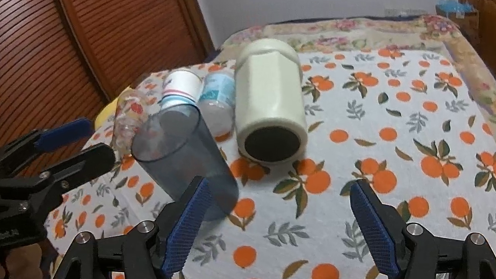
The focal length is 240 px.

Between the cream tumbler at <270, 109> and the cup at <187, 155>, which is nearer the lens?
The cup.
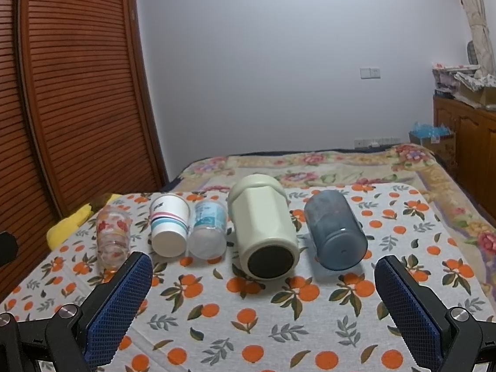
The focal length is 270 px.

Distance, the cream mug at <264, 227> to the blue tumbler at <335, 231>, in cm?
8.1 cm.
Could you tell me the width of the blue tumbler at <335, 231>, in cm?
5.9 cm.
